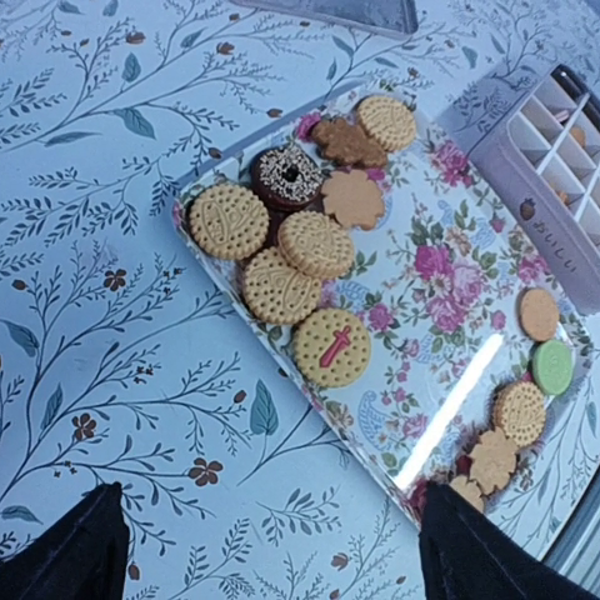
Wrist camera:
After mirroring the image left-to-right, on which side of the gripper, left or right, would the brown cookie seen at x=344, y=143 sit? left
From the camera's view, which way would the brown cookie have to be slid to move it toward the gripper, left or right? left
